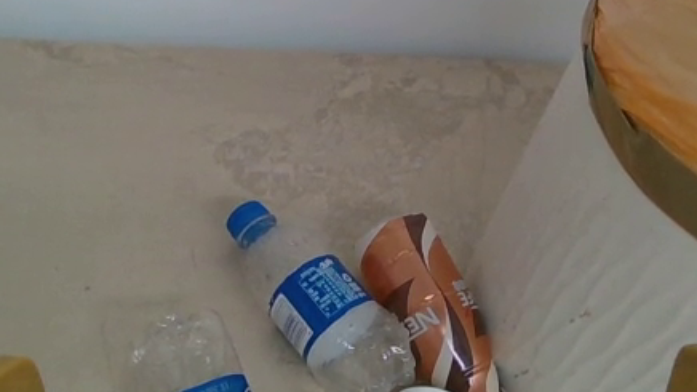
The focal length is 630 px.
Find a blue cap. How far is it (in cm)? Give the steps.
Pixel: (250, 220)
Edges: (232, 234), (266, 208)
Size in pixels = sqrt((266 - 232)^2 + (234 - 208)^2) = 43 px
True size ≈ 2.9 cm
Depth = focal length * true size / size in pixels = 630 * 2.9 / 43 = 42.5 cm
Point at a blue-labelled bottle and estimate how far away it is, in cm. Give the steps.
Pixel: (354, 346)
Edges: (279, 329), (350, 275)
Size in pixels = sqrt((350 - 279)^2 + (329 - 275)^2) = 89 px
True size ≈ 5.4 cm
Depth = focal length * true size / size in pixels = 630 * 5.4 / 89 = 38.2 cm
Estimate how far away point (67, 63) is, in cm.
54.3
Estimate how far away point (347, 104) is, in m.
0.592
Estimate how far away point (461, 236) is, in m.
0.508
